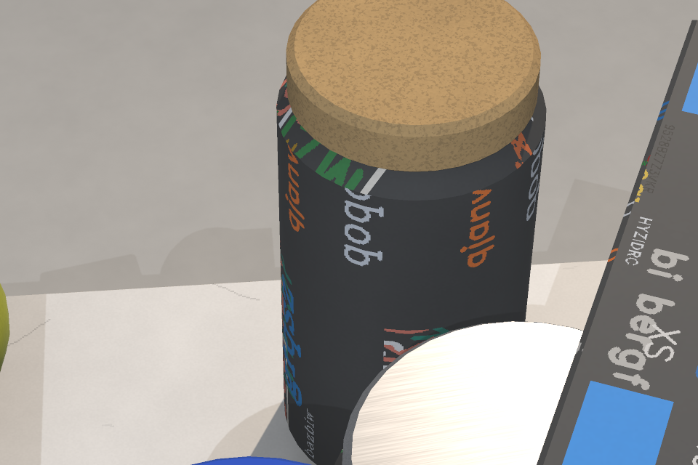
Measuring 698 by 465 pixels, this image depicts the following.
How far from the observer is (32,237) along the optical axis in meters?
1.796

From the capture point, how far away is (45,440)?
56.9 centimetres

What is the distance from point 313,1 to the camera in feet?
6.714

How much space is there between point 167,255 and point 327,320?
1.282m

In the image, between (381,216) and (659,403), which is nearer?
(659,403)

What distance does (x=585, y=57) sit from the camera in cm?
198.4

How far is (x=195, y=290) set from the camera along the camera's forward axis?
0.612 m

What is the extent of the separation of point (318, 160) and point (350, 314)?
0.155ft

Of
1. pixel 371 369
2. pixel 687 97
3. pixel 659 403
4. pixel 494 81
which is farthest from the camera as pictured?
pixel 371 369

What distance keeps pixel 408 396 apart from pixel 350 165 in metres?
0.068

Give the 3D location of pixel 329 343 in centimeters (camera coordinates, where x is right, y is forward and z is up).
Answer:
(-0.5, 51.4, -2.9)

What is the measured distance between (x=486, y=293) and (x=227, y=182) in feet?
4.461

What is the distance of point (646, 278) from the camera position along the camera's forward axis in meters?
0.231

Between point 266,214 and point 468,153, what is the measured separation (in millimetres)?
1359

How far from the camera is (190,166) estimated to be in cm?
186.5

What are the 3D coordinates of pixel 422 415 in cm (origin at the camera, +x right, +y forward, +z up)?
(1.6, 42.5, -4.0)

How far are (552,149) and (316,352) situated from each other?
1384 mm

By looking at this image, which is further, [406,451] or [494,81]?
[494,81]

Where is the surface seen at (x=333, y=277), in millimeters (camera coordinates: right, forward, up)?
(-4, 496, -12)

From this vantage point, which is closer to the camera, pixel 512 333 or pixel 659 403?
pixel 659 403

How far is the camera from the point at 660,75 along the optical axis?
1.965 m

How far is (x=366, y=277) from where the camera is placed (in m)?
0.489

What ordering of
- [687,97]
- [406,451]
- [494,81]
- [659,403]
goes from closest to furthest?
1. [659,403]
2. [687,97]
3. [406,451]
4. [494,81]
